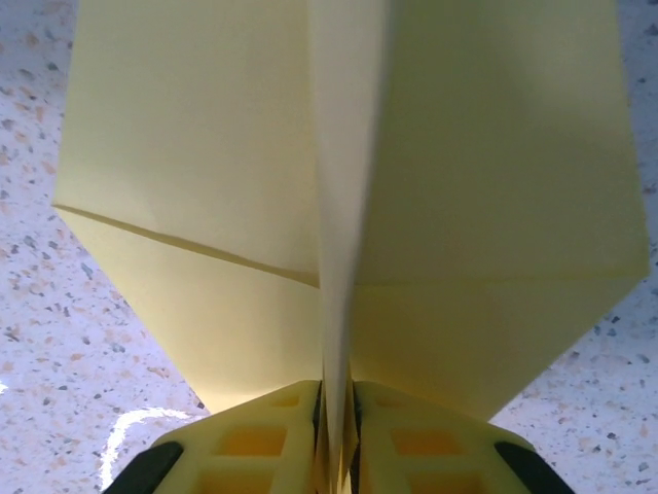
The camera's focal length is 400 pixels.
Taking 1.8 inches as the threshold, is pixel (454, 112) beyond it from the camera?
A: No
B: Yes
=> B
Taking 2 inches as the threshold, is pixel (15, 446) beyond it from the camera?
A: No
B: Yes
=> B
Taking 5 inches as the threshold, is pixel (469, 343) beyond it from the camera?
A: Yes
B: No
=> B
